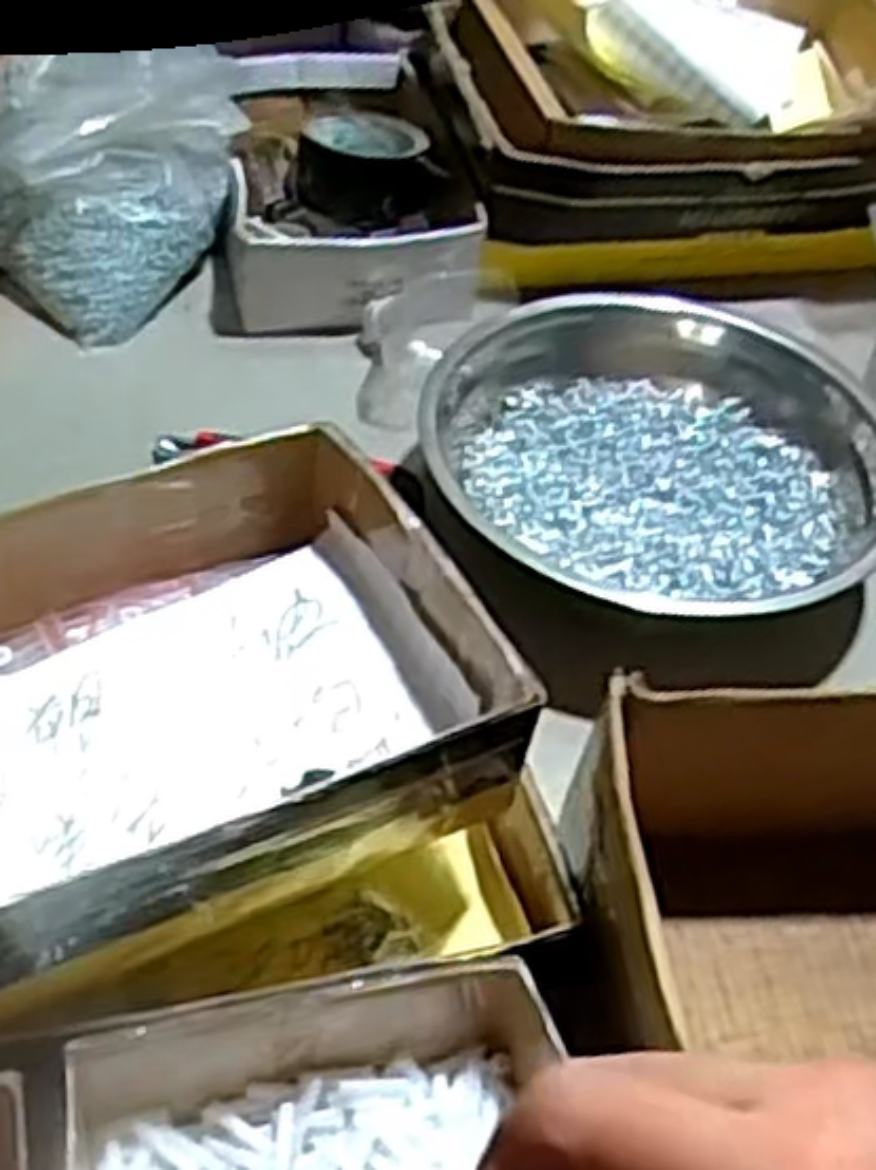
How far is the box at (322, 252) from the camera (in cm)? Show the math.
Edges: (349, 52), (349, 333)
Physical span ~ 19.5 cm
Span in pixels = 333 - 52 = 281 px
Focal length ~ 1380 px
Depth = focal length * physical span / span in pixels = 1380 * 19.5 / 281 = 95.8 cm
